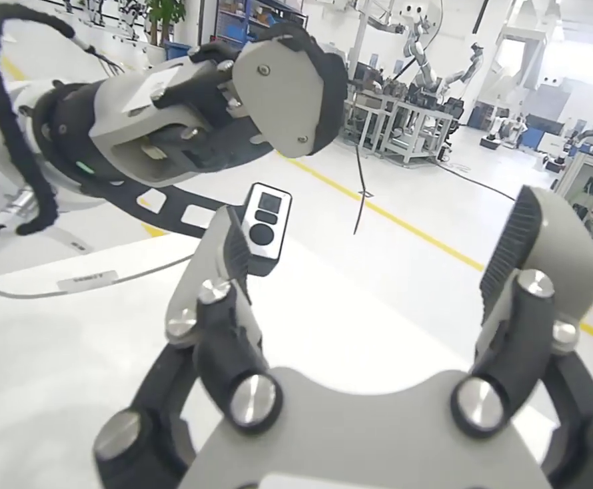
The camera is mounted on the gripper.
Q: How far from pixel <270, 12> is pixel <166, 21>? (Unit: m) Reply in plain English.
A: Just about 1.37 meters.
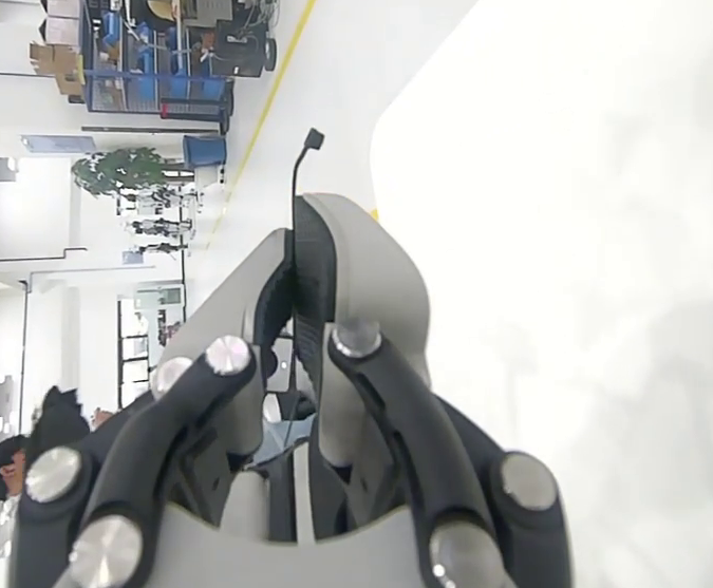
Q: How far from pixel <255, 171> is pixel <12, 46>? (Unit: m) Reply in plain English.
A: Just about 2.51 meters.
